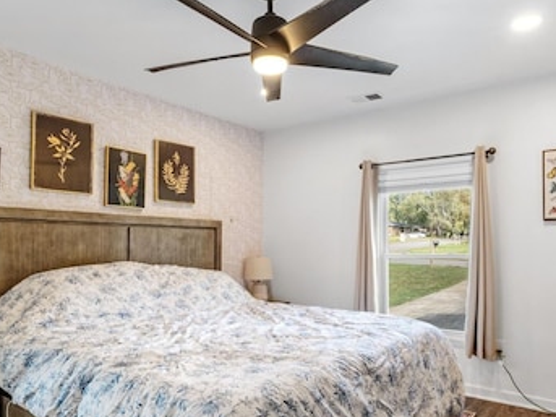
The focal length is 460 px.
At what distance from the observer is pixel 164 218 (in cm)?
400

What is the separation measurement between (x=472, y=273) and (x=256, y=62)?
240 cm

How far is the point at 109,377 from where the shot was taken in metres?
1.88

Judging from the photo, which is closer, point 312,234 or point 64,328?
point 64,328

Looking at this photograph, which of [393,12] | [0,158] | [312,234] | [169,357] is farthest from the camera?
[312,234]

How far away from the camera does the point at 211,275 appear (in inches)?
150

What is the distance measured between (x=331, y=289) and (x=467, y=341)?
1402 mm

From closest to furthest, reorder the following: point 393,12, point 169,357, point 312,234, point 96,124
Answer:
point 169,357 → point 393,12 → point 96,124 → point 312,234

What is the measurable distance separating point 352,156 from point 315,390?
3.01 m

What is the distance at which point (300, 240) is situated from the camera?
4.81 meters

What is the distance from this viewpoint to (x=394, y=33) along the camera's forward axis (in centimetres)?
283

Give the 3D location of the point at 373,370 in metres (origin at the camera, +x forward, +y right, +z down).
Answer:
(2.18, 0.46, 0.78)

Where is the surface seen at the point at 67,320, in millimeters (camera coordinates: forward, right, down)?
(2701, -1244, 667)

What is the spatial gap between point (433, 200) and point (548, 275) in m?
1.12

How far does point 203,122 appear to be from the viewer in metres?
4.54

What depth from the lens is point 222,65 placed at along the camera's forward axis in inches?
131

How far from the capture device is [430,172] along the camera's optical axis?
13.3ft

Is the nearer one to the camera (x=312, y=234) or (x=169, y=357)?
(x=169, y=357)

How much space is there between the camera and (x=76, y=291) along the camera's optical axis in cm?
292

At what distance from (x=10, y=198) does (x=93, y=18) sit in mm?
1311

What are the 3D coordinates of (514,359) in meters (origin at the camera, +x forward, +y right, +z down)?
(3.48, 1.82, 1.17)

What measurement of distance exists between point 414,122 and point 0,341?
351cm

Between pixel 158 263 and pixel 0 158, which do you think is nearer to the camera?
pixel 0 158
